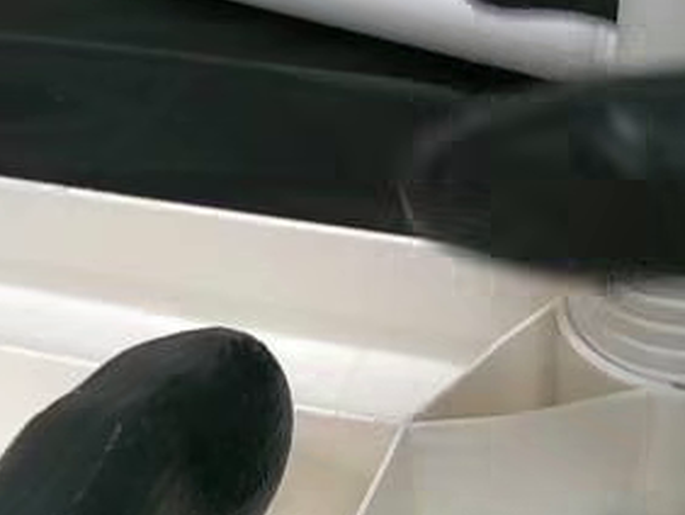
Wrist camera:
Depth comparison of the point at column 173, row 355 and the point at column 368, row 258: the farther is the point at column 368, row 258.
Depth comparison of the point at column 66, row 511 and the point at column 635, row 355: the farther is the point at column 635, row 355.
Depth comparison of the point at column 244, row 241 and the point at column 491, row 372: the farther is the point at column 244, row 241.
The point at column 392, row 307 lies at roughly 21 centimeters from the camera.
